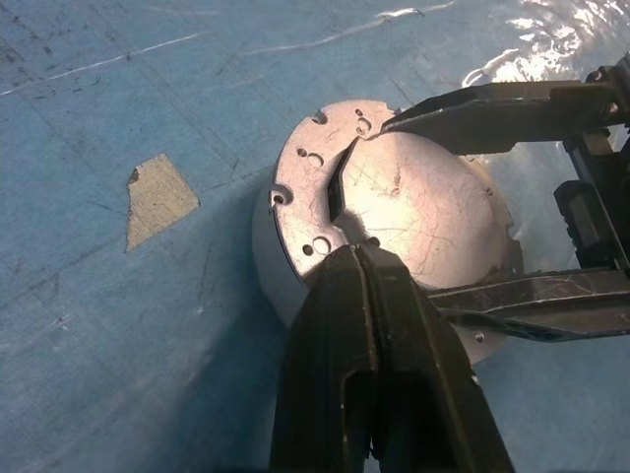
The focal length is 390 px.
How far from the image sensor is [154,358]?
0.362 ft

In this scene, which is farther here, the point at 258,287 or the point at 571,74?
the point at 571,74

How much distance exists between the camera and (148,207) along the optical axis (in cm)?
12.8

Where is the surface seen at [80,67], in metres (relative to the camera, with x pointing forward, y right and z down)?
(0.140, -0.085, -0.061)

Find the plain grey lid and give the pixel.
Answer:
[423,212]

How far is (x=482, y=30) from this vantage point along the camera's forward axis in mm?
296

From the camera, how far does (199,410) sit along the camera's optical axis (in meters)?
0.110

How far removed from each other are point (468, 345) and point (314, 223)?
0.055 metres

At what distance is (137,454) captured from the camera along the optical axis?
0.327ft

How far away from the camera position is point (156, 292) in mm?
118

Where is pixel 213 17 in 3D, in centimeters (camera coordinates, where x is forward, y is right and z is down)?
(17.8, -4.7, -10.0)

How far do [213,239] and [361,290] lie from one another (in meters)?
0.071

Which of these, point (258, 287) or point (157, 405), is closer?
point (157, 405)

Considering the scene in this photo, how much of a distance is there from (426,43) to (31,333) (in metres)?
0.257

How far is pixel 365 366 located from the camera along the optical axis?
0.200 feet

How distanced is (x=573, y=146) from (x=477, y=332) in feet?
0.272

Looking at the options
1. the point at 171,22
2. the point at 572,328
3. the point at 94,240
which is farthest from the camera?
the point at 171,22

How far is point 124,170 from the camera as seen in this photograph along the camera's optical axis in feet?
0.427
